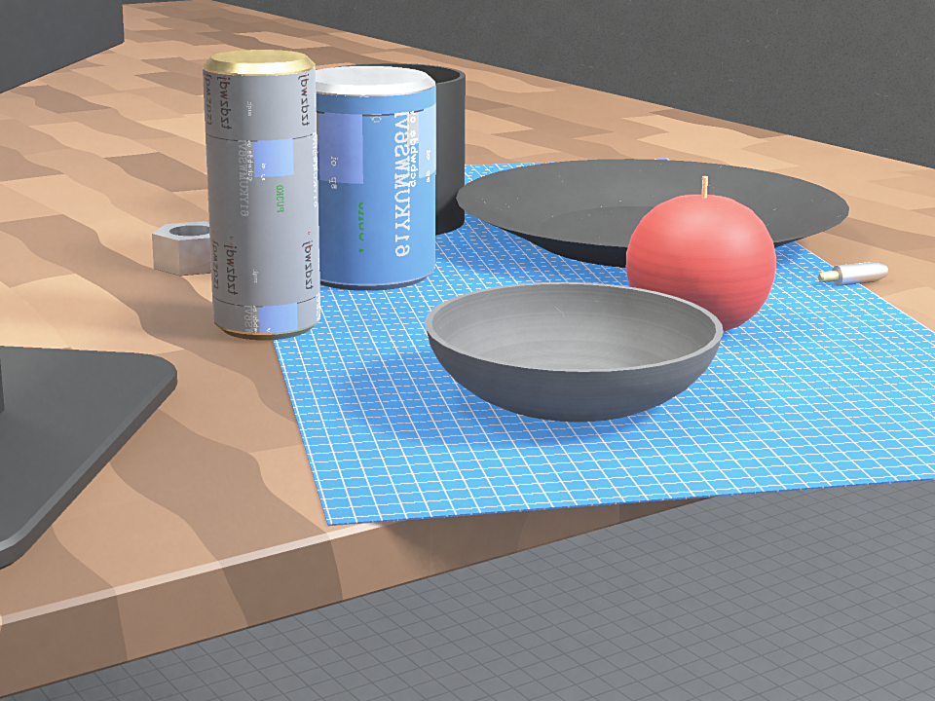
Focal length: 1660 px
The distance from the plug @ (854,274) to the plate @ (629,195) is 209 mm.
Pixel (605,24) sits 4041 mm from the camera.
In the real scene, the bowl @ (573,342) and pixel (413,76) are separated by 198 mm, point to point.
